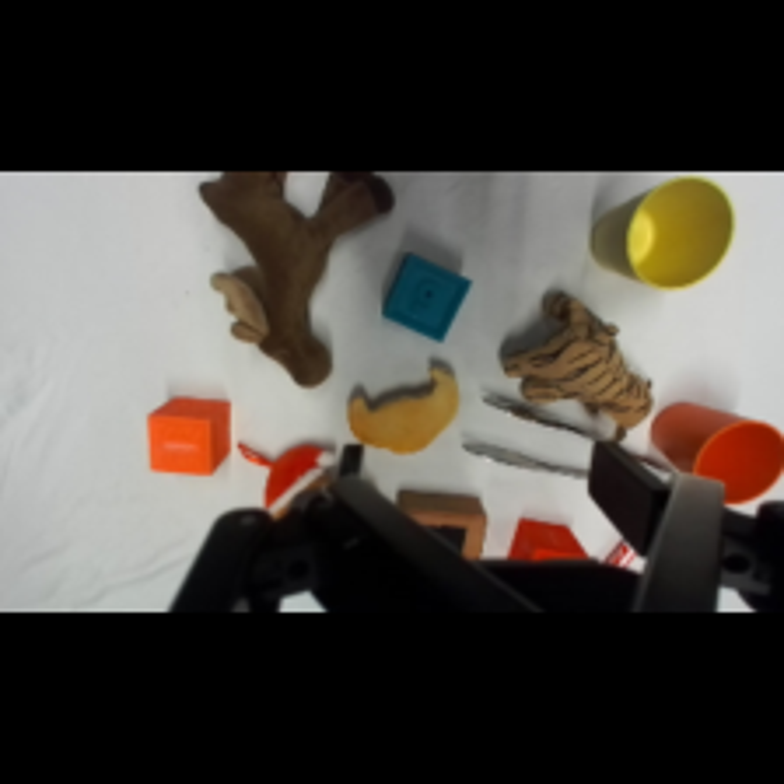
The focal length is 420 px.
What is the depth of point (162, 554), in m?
0.47
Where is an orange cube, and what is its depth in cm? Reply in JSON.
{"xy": [187, 435], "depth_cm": 37.7}
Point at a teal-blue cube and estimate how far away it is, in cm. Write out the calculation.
Pixel: (425, 299)
Opposite edges: (396, 283), (456, 313)
Size in the image = √((456 − 396)² + (313 − 283)²) = 67 px
Actual size ≈ 5.5 cm
Depth = focal length × actual size ÷ size in the image = 420 × 5.5 ÷ 67 = 34.5 cm
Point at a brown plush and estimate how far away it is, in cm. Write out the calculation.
Pixel: (271, 299)
Opposite edges: (297, 211), (297, 379)
Size in the image = 379 − 211 = 168 px
Actual size ≈ 13.6 cm
Depth = focal length × actual size ÷ size in the image = 420 × 13.6 ÷ 168 = 34.0 cm
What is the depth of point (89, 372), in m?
0.41
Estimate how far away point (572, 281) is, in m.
0.40
